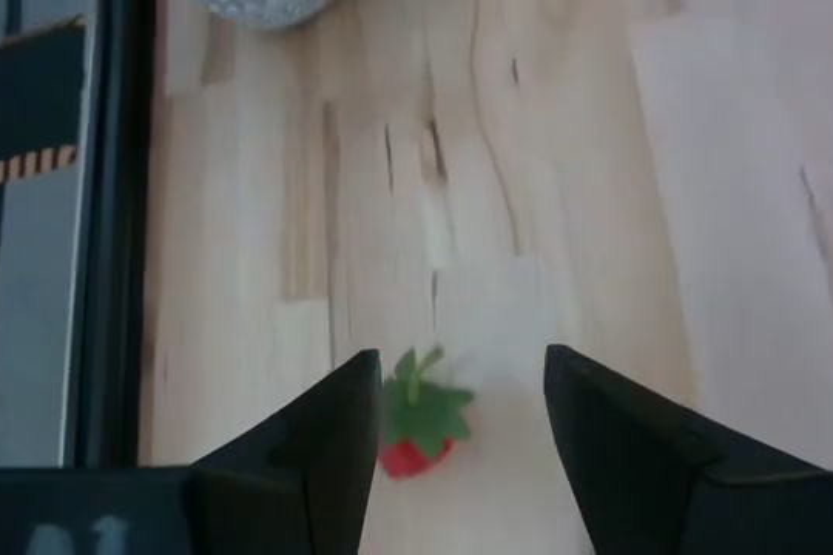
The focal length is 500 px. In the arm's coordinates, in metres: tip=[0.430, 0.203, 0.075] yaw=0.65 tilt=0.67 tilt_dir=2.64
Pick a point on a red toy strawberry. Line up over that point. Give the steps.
Red toy strawberry: pixel (424, 423)
Where the gripper would land: (507, 386)
Gap right in the picture ≈ -0.022 m
Gap up in the picture ≈ -0.012 m
Picture right, in the arm's axes = (cos(yaw), sin(yaw)) = (cos(0.65), sin(0.65)) = (0.796, 0.605)
Picture up, in the arm's axes = (-sin(yaw), cos(yaw)) = (-0.605, 0.796)
Move = gap right × picture right + gap up × picture up = -0.022 × (0.796, 0.605) + (-0.012) × (-0.605, 0.796) = (-0.010, -0.023) m
Goal = tip + move = (0.430, 0.203) + (-0.010, -0.023) = (0.420, 0.180) m
Length of the move = √((-0.010)² + (-0.023)²) = 0.025 m
Lined up already (within 0.02 m)? 0.025 ≥ 0.02, so no
